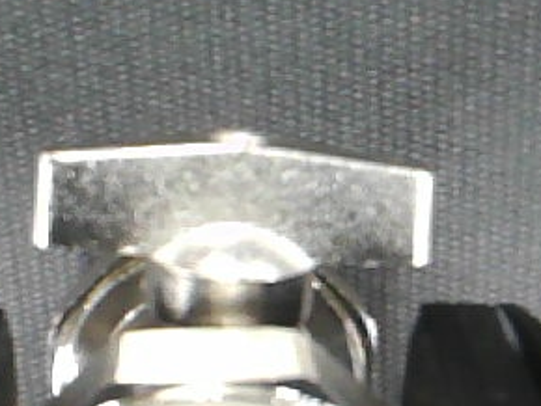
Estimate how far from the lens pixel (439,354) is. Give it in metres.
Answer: 0.102 m.
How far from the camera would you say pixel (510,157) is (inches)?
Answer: 6.1 in.
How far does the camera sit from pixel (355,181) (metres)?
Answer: 0.103 m.
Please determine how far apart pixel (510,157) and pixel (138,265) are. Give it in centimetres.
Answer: 6.7 cm.
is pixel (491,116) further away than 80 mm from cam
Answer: Yes.
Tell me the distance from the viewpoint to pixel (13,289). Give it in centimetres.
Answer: 15.8 cm.
